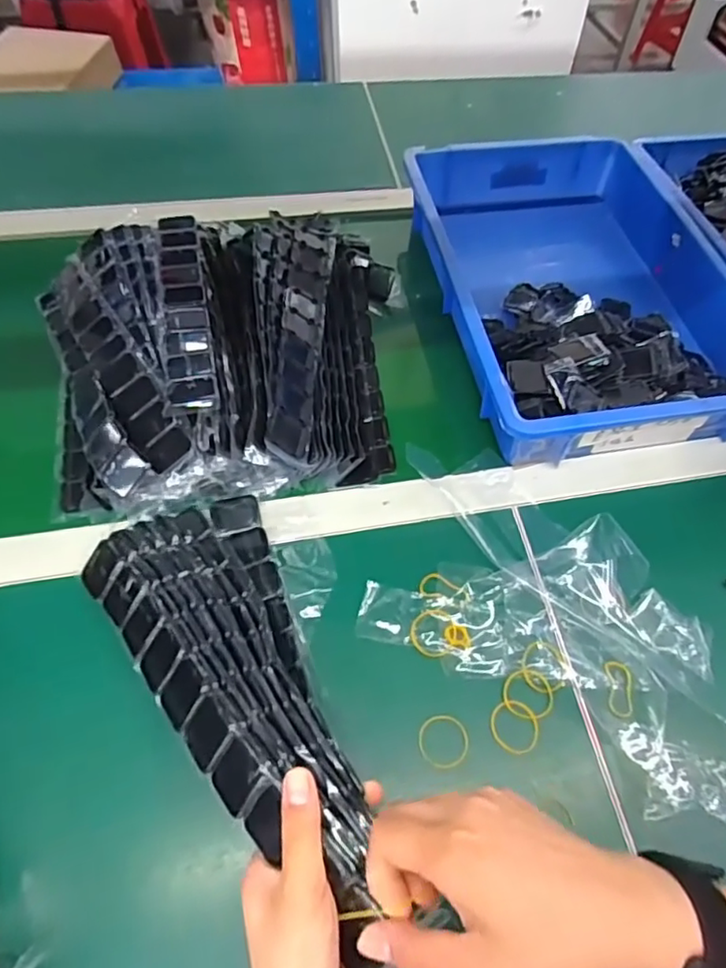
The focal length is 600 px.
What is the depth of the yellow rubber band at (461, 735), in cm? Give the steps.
Opposite edges: (444, 714), (444, 770)
Real size ~ 3.8 cm
Apparent size = 770 - 714 = 56 px
Distance = focal length * real size / apparent size = 600 * 3.8 / 56 = 40.7 cm
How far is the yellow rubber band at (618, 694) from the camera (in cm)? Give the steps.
Opposite edges: (616, 660), (624, 720)
Real size ~ 4.4 cm
Apparent size = sqrt((624 - 616)**2 + (720 - 660)**2) = 61 px
Distance = focal length * real size / apparent size = 600 * 4.4 / 61 = 43.3 cm
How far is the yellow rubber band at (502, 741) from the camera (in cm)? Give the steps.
Opposite edges: (513, 699), (513, 756)
Real size ~ 4.0 cm
Apparent size = 756 - 699 = 57 px
Distance = focal length * real size / apparent size = 600 * 4.0 / 57 = 42.1 cm
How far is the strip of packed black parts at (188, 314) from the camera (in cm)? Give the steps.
Opposite edges: (177, 217), (194, 410)
Real size ~ 18.5 cm
Apparent size = sqrt((194 - 177)**2 + (410 - 217)**2) = 194 px
Distance = focal length * real size / apparent size = 600 * 18.5 / 194 = 57.2 cm
